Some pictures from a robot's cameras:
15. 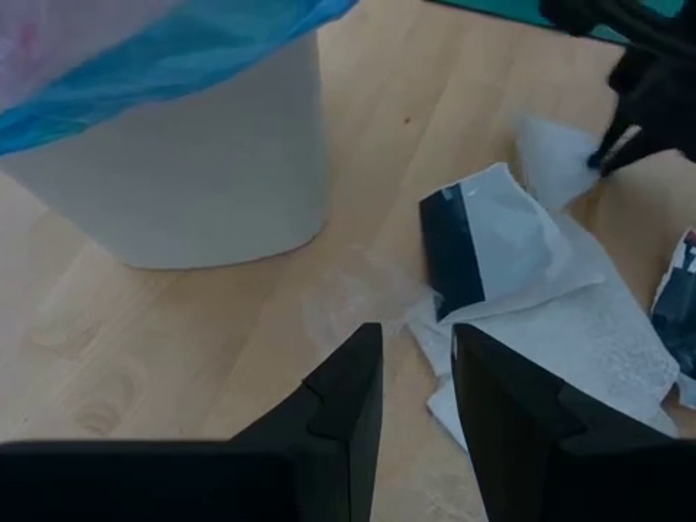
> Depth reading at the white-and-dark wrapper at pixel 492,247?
The distance from the camera to the white-and-dark wrapper at pixel 492,247 is 255 millimeters.
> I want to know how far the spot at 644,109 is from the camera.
From the lens, the spot at 644,109 is about 209 millimeters away.
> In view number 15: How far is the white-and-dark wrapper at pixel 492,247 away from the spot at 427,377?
distance from the white-and-dark wrapper at pixel 492,247 to the spot at 427,377 is roughly 80 millimeters
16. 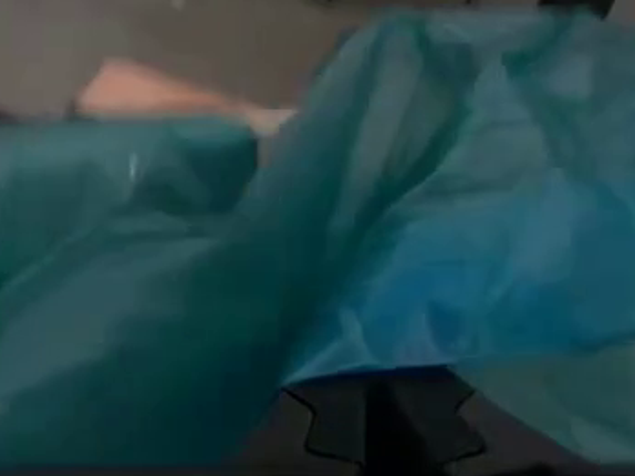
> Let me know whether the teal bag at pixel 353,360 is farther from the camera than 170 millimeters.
No
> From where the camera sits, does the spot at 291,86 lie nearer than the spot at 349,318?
No
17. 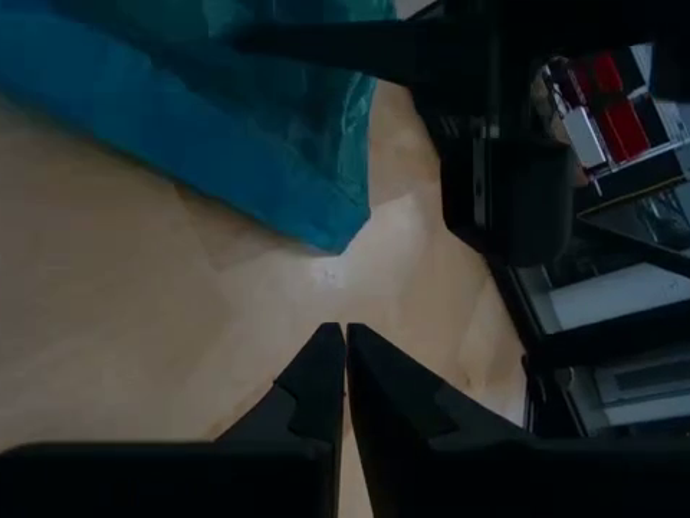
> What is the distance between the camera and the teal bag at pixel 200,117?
The teal bag at pixel 200,117 appears at a camera distance of 170 millimeters.
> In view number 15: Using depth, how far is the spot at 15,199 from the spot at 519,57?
The spot at 519,57 lies at a distance from the spot at 15,199 of about 384 millimeters.
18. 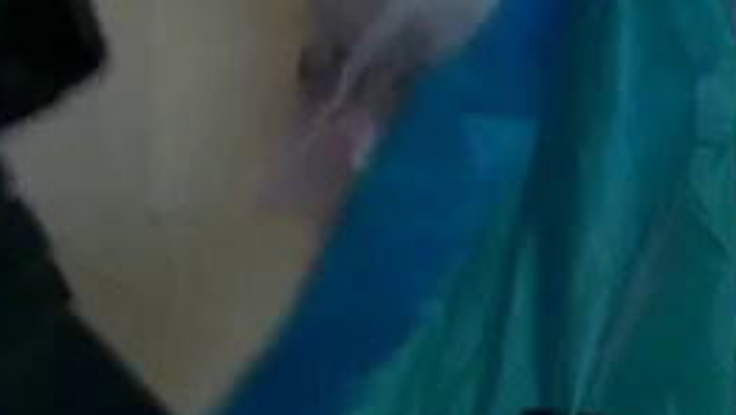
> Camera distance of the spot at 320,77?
Relative to the camera, the spot at 320,77 sits at a depth of 392 millimeters.
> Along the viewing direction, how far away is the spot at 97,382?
From the viewpoint of this photo, the spot at 97,382 is 212 millimeters away.
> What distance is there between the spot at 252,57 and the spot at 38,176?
Between the spot at 252,57 and the spot at 38,176, the distance is 101 millimeters.
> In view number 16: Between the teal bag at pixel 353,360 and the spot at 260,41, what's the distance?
Taking depth into account, the teal bag at pixel 353,360 and the spot at 260,41 are 2193 millimeters apart.
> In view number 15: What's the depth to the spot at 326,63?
The spot at 326,63 sits 378 millimeters from the camera.
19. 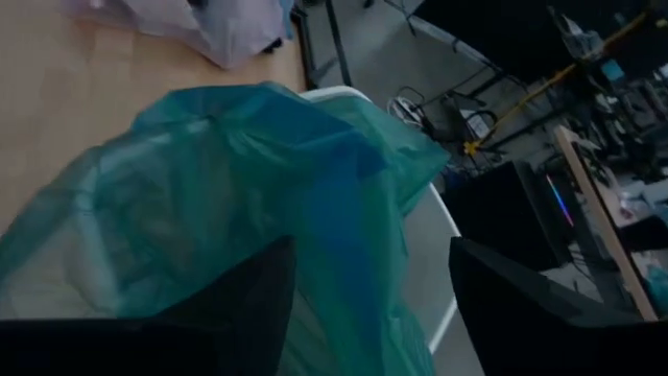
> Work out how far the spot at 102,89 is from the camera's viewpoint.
The distance from the camera to the spot at 102,89 comes out to 461 millimeters.
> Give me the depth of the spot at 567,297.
Along the camera's viewing axis, the spot at 567,297 is 62 millimeters out.
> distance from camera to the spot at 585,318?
The depth of the spot at 585,318 is 55 millimeters.
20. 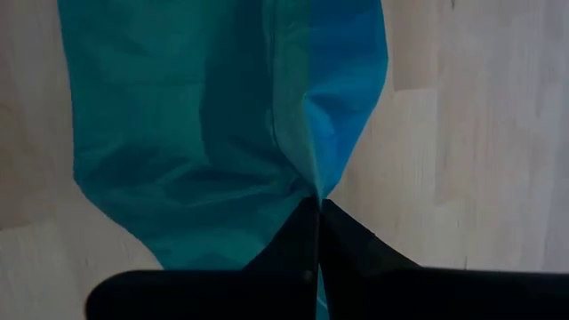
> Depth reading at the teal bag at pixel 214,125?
The teal bag at pixel 214,125 sits 153 millimeters from the camera.
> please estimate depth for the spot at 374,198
The spot at 374,198 sits 225 millimeters from the camera.
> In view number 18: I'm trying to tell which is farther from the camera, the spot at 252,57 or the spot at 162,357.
As for the spot at 252,57 and the spot at 162,357, the farther away is the spot at 252,57.
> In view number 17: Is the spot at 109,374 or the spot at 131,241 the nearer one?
Of the spot at 109,374 and the spot at 131,241, nearest the camera position is the spot at 109,374.
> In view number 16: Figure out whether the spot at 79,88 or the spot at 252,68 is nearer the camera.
Between the spot at 252,68 and the spot at 79,88, the one that comes first in depth is the spot at 79,88.
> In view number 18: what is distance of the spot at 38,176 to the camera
The camera is separated from the spot at 38,176 by 377 millimeters.
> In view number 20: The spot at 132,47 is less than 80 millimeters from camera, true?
No
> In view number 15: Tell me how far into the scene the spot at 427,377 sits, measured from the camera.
The spot at 427,377 sits 251 millimeters from the camera.
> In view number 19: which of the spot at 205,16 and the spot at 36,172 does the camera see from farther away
Looking at the spot at 205,16 and the spot at 36,172, the one further back is the spot at 205,16.
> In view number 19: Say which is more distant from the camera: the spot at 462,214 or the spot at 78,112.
When the spot at 462,214 and the spot at 78,112 are compared by camera distance, the farther is the spot at 462,214.
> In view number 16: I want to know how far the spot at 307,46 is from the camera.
From where the picture was taken, the spot at 307,46 is about 2193 millimeters away.
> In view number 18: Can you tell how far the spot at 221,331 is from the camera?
The spot at 221,331 sits 356 millimeters from the camera.
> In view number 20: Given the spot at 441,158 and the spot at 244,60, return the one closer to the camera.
For the spot at 441,158 versus the spot at 244,60, closer to the camera is the spot at 244,60.
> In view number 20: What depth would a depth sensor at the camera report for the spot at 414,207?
The range from the camera to the spot at 414,207 is 241 millimeters.
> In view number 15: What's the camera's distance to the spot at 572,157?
The z-distance from the camera to the spot at 572,157 is 311 millimeters.
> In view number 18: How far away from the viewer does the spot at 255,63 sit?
The spot at 255,63 lies at roughly 409 millimeters from the camera.
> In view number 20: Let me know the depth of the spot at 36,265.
Judging by eye, the spot at 36,265 is 153 millimeters from the camera.
